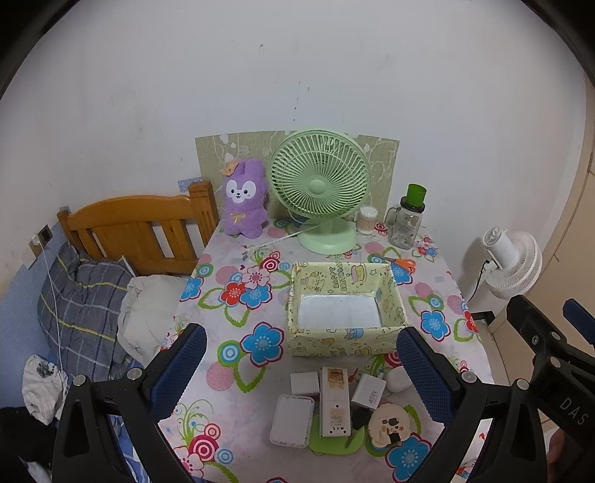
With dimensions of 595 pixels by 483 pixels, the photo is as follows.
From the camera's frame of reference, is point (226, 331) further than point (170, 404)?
Yes

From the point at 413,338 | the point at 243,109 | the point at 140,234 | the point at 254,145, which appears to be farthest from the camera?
the point at 140,234

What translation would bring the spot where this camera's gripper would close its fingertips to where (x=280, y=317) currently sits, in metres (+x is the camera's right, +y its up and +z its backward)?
(-0.041, -0.084, -0.332)

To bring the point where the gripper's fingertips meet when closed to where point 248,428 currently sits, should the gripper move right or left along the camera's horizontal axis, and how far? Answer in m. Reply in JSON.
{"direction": "left", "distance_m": 0.084}

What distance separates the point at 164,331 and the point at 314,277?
1.331ft

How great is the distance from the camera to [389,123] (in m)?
0.52

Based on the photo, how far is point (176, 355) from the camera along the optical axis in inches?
3.08

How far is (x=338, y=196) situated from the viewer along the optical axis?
45.1 centimetres

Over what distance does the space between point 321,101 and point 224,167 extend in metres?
0.35

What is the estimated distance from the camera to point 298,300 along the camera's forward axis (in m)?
0.45

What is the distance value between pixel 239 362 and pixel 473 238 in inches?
38.07

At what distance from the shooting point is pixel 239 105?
1.647 ft

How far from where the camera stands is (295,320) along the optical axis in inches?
14.37

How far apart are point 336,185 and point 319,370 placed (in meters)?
0.35

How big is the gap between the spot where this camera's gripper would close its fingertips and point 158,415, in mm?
93

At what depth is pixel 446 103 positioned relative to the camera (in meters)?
0.45

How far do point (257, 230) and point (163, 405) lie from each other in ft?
2.02

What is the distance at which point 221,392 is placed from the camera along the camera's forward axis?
33.7cm

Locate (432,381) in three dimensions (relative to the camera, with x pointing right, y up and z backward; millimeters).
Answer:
(53, -48, -70)

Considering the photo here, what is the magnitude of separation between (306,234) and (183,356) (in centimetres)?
57.9

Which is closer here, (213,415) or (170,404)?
(170,404)

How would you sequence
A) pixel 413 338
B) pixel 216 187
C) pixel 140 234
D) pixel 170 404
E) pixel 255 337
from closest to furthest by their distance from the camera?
pixel 170 404
pixel 413 338
pixel 255 337
pixel 216 187
pixel 140 234

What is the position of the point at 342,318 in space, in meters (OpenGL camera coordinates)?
(0.086, -0.119, -0.451)

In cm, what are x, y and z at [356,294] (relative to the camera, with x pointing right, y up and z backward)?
(12.3, -7.4, -48.6)

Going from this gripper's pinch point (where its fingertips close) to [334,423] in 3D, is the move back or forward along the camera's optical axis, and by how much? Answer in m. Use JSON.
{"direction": "forward", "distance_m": 0.145}

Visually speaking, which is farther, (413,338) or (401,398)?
(401,398)

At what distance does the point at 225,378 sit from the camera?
358mm
